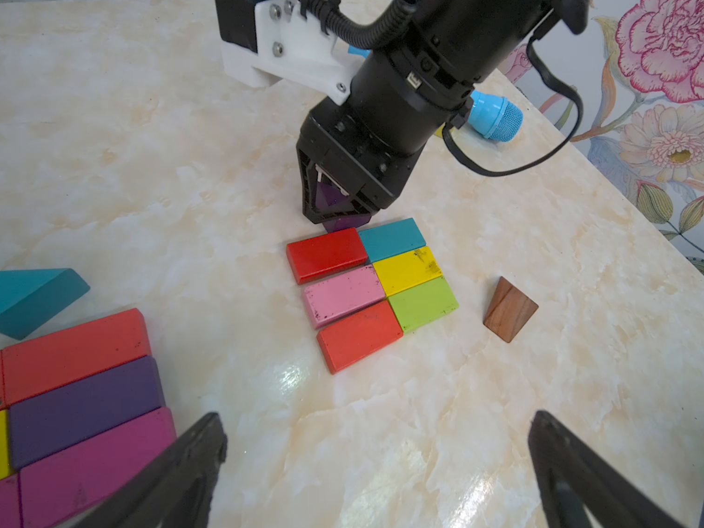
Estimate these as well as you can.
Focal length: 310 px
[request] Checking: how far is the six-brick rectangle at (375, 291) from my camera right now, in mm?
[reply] 251 mm
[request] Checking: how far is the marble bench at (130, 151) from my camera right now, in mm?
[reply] 269 mm
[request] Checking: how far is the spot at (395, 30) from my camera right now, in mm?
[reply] 140 mm
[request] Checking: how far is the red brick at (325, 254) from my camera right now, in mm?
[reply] 254 mm
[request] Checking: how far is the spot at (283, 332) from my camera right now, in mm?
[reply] 236 mm
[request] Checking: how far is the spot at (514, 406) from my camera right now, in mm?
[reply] 253 mm
